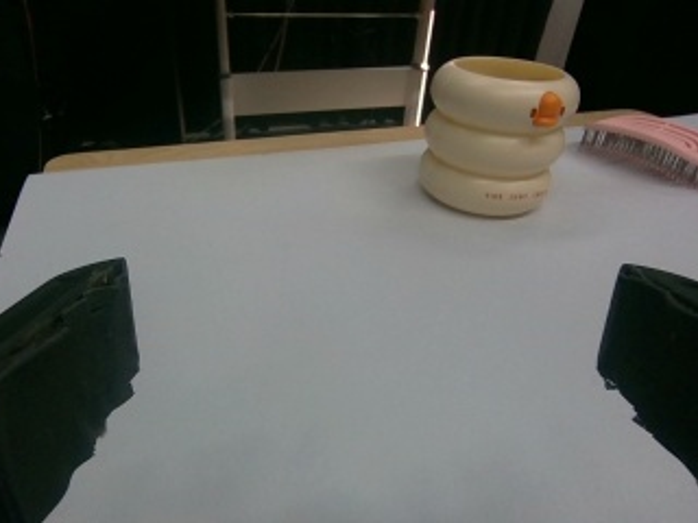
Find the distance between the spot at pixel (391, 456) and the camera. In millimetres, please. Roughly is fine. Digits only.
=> 191
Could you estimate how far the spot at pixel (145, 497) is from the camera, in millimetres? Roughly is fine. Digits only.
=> 168
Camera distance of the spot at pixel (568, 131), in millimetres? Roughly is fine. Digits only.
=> 555
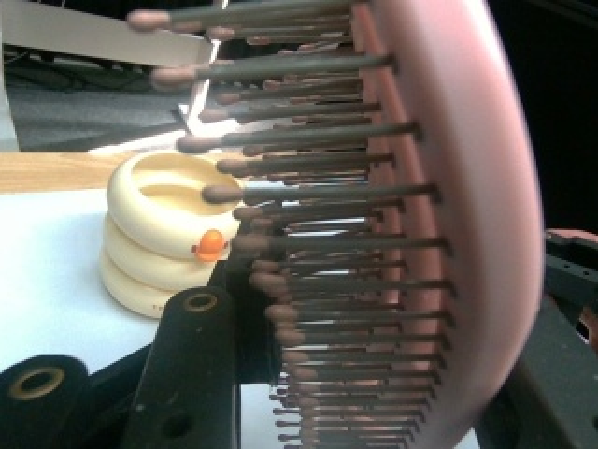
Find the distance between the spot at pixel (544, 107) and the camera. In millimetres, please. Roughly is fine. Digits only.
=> 1032
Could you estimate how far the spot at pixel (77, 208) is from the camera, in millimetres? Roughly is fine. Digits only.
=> 368
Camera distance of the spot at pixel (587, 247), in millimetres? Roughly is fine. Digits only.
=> 236
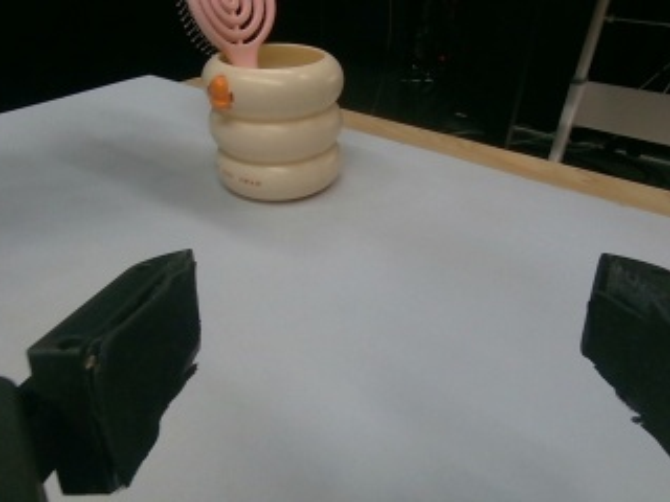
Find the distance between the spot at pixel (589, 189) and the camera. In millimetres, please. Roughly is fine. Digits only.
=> 418
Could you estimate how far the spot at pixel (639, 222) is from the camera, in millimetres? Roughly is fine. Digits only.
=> 335
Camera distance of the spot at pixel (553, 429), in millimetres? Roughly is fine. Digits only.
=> 197
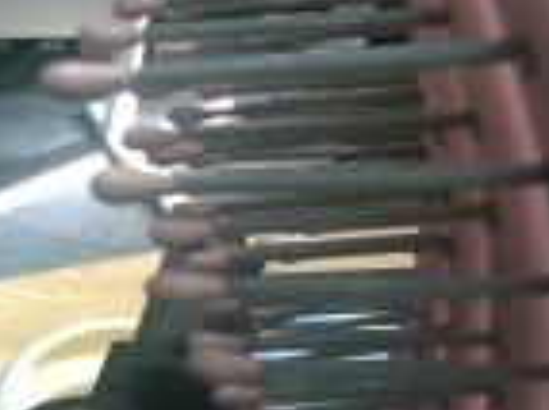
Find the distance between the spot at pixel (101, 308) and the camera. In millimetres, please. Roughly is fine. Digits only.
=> 516
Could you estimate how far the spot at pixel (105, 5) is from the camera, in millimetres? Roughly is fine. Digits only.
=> 1846
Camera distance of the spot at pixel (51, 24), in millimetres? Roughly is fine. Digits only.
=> 1813
